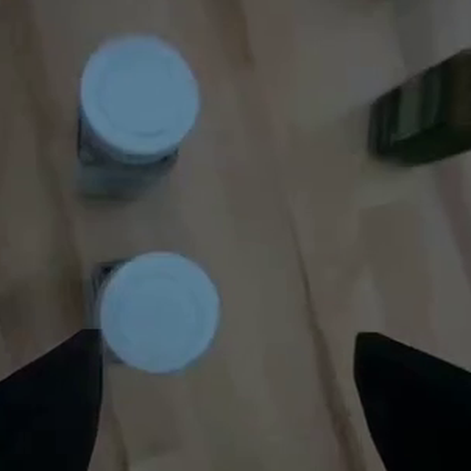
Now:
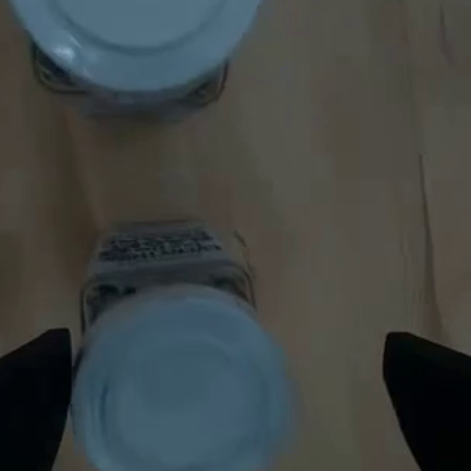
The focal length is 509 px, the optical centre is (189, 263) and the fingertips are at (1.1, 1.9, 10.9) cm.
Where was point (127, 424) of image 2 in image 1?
[125, 321]
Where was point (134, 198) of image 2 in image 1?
[109, 250]
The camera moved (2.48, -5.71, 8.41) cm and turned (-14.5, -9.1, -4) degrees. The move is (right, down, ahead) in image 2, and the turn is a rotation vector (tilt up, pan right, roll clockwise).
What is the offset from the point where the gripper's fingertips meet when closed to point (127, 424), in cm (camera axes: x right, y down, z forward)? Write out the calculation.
Match in image 1: (125, 321)
Lens distortion: small
Corrected for the turn = (125, 321) rotated by (14.5, 9.1, 4) degrees = (207, 190)
Shift in y = 190 − 424 = -234 px
Pixels from centre = 190 − 263 = -73 px
Depth = (focal length × move down − pixels from centre × move ahead) ÷ shift = (509 × (-5.71) − (-73) × 8.41) ÷ (-234) = (-2906.39 − (-613.93)) ÷ (-234) = -2292.46 ÷ (-234) = 9.8 cm
Right of the camera = (x − centre x) × depth ÷ focal length = (127 − 189) × 9.8 ÷ 509 = -1.2 cm
Down from the camera = (y − centre y) × depth ÷ focal length = (424 − 263) × 9.8 ÷ 509 = 3.1 cm
Offset = (right, down, depth) − fingertips = (-1.2, 3.1, 9.8) − (1.1, 1.9, 10.9) = (-2.3, 1.2, -1.1) cm
Would the fingertips close on that exact spot? maybe
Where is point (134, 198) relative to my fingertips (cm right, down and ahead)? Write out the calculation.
Match in image 1: (109, 250)
Lens distortion: small
Corrected for the turn = (109, 250) rotated by (14.5, 9.1, 4) degrees = (195, 115)
Shift in y = 115 − 198 = -83 px
Pixels from centre = 115 − 263 = -148 px
Depth = (focal length × move down − pixels from centre × move ahead) ÷ shift = (509 × (-5.71) − (-148) × 8.41) ÷ (-83) = (-2906.39 − (-1244.68)) ÷ (-83) = -1661.71 ÷ (-83) = 20.0 cm
Right of the camera = (x − centre x) × depth ÷ focal length = (134 − 189) × 20.0 ÷ 509 = -2.2 cm
Down from the camera = (y − centre y) × depth ÷ focal length = (198 − 263) × 20.0 ÷ 509 = -2.6 cm
Offset = (right, down, depth) − fingertips = (-2.2, -2.6, 20.0) − (1.1, 1.9, 10.9) = (-3.3, -4.5, 9.1) cm
Would the fingertips close on that exact spot? no
